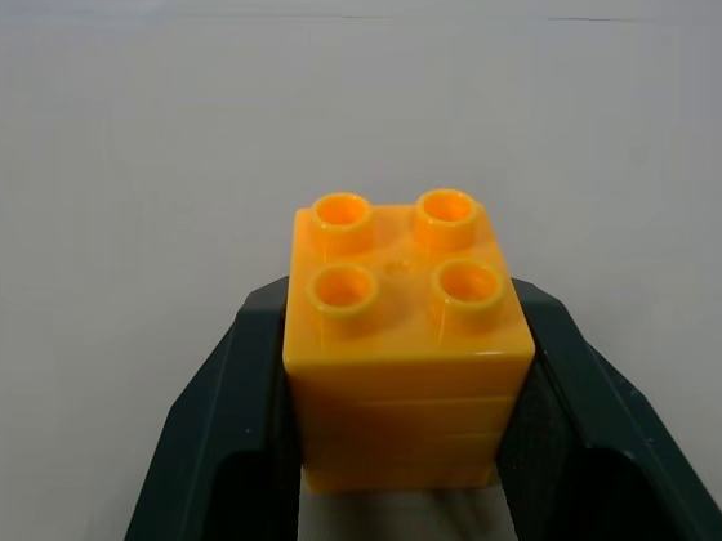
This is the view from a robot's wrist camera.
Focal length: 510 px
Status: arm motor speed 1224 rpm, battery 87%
Q: In this picture, how far from the camera is the orange-yellow cube at column 404, row 354? Reply in plain English.
A: Its depth is about 6.4 cm.
Q: Any idea how far the surface at column 449, row 278 is from the orange-yellow cube at column 404, row 354? Reply in plain English.
A: Straight line: 1.3 cm.
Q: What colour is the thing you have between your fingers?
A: It is orange-yellow.
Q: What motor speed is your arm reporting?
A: 1224 rpm
Q: If I'm looking through this camera, how far away is the surface at column 449, row 278? Reply in plain English.
A: Depth: 6.9 cm.
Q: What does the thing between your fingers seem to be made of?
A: Shiny hard plastic
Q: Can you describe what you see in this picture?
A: A studded toy building block sits between two dark gripper fingers, with a plain pale grey surface behind it.
